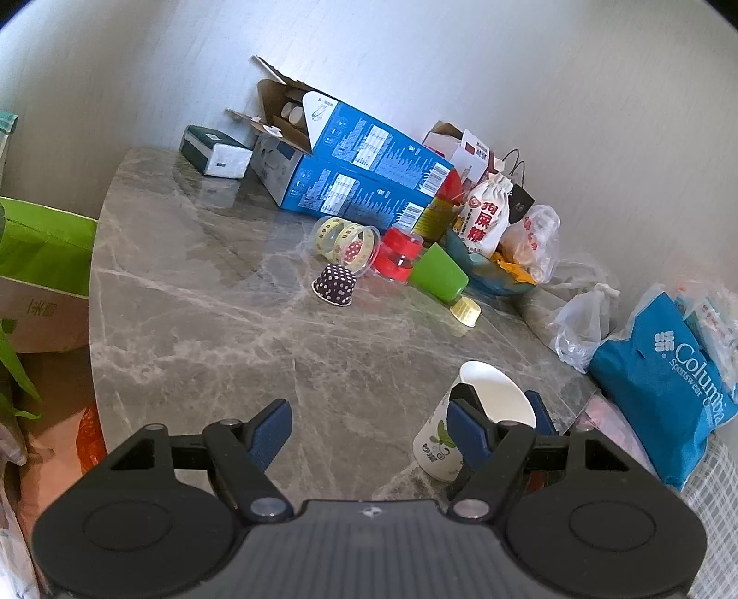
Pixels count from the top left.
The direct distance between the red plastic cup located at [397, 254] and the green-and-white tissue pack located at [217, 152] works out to 357 millimeters.
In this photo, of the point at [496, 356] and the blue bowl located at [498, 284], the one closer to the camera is the point at [496, 356].
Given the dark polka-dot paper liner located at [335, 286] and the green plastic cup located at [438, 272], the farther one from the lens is the green plastic cup.
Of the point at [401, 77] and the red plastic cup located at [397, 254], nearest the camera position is the red plastic cup located at [397, 254].
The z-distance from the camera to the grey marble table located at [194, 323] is 253 millimeters.
